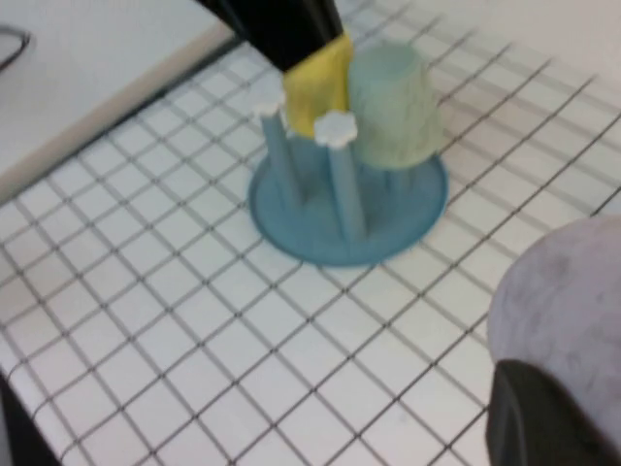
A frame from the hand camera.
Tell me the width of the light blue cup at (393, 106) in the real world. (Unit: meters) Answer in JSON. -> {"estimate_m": 0.067}
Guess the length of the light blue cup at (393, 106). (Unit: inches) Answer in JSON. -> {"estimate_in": 3.8}
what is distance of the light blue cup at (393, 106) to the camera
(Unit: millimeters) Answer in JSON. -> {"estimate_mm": 444}
